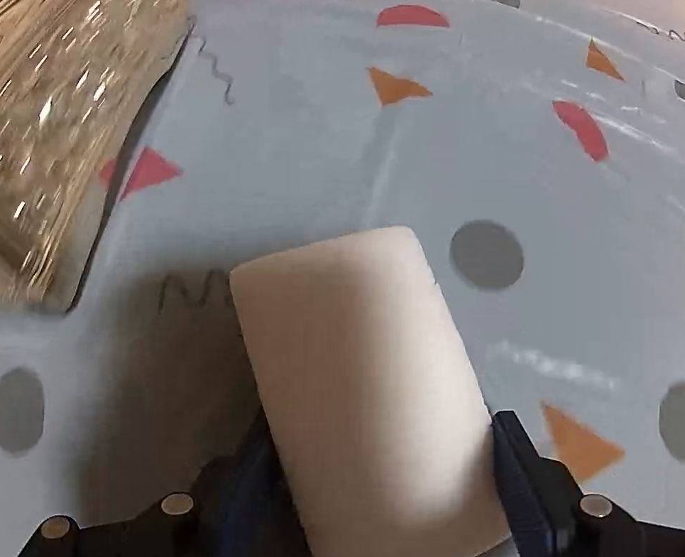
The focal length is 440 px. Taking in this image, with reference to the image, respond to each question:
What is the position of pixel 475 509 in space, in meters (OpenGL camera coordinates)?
(0.032, -0.057, -0.093)

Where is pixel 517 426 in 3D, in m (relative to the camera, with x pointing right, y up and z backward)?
(0.044, -0.037, -0.100)

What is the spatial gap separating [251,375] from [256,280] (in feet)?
0.098

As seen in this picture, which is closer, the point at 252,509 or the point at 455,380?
the point at 252,509

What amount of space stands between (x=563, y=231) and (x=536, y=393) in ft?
0.215

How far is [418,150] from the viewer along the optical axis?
0.167m

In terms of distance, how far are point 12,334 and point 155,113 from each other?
0.371ft

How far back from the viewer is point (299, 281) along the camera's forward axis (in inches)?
4.65

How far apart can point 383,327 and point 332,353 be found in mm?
15

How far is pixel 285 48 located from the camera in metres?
0.195

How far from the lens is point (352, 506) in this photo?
92mm

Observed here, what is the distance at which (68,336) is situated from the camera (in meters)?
0.132

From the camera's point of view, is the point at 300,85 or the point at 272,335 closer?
the point at 272,335

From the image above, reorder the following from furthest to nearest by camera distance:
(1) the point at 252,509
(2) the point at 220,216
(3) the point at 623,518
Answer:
(2) the point at 220,216 > (1) the point at 252,509 > (3) the point at 623,518

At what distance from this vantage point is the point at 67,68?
0.338ft

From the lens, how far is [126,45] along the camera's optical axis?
0.133 meters

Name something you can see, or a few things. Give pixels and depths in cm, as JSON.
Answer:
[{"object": "white rectangular foam sponge", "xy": [374, 398], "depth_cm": 10.2}]

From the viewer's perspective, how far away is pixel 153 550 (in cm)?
6.1
